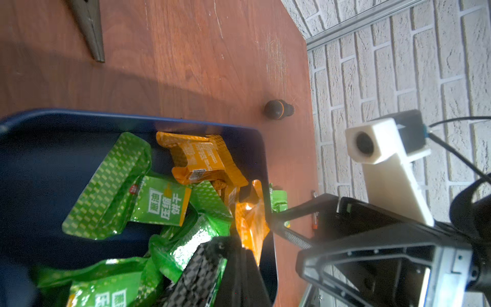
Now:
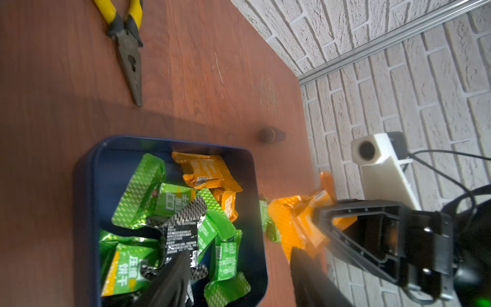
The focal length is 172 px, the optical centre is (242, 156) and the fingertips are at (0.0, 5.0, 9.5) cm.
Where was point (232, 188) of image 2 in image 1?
[235, 180]
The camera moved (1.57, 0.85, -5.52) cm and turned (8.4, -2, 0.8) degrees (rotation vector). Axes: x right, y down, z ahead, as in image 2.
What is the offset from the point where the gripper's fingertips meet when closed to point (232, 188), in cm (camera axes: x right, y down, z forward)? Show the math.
In image 1: (235, 180)
Lens distortion: small, but non-square pixels can throw off triangulation
Depth by eye ≈ 23.5 cm
Right of the camera ≈ -1.4 cm
Down from the camera ≈ 4.0 cm
From the fingertips = (right, down, depth) − fingertips = (-1.4, 4.0, 23.5) − (0.0, 5.0, 9.5) = (-1.4, -1.0, 14.0) cm
Between the fingers? no
